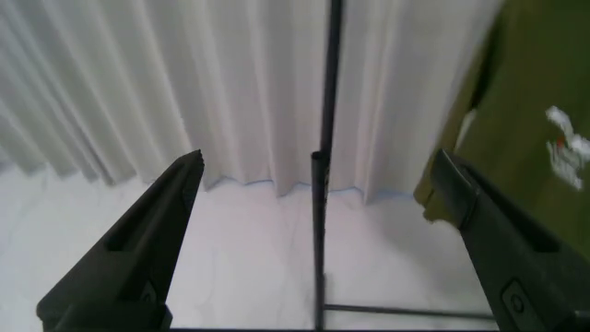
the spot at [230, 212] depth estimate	141.1 cm
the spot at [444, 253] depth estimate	120.4 cm
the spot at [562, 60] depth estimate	43.3 cm
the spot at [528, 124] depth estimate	50.0 cm
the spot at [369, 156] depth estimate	124.5 cm
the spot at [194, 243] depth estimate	129.0 cm
